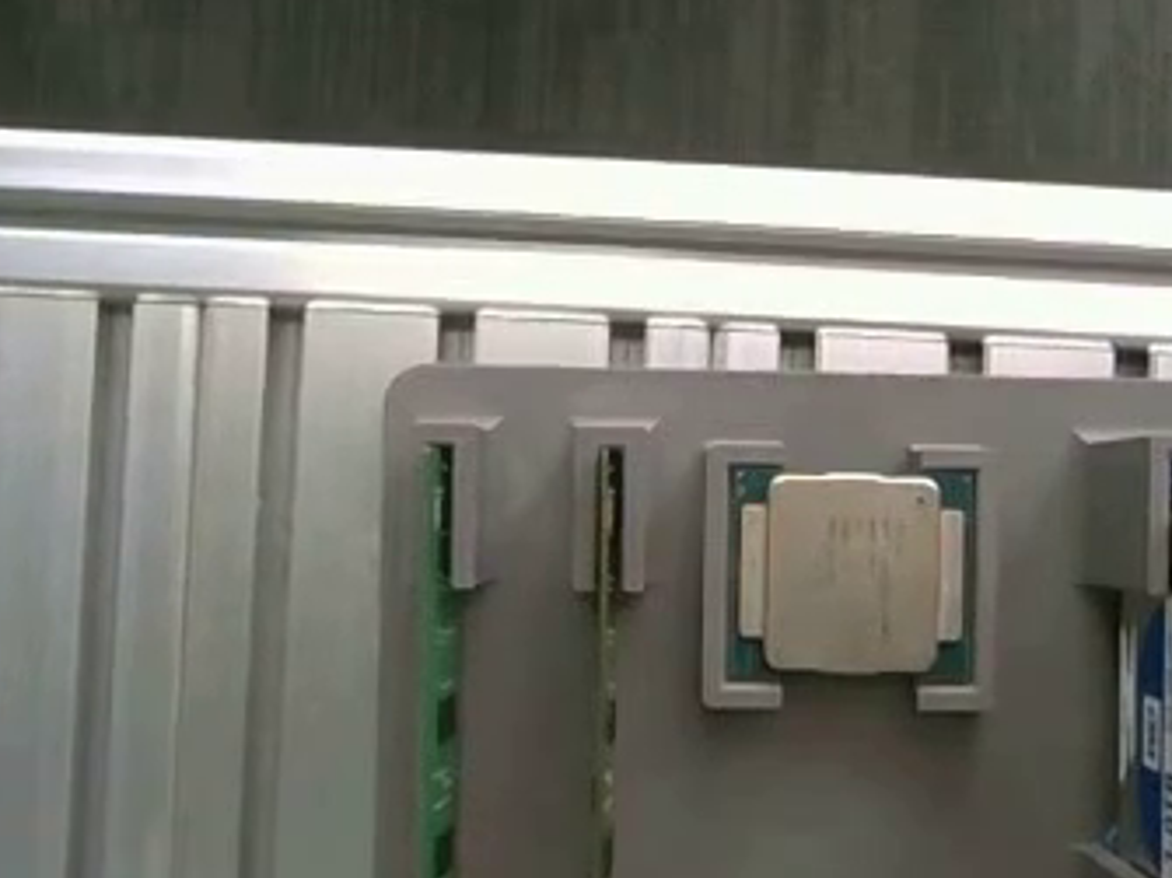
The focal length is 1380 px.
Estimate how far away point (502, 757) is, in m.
0.310
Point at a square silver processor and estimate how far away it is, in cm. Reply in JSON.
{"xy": [855, 540], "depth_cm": 30.2}
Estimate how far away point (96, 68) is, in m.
1.140
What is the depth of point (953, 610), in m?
0.303
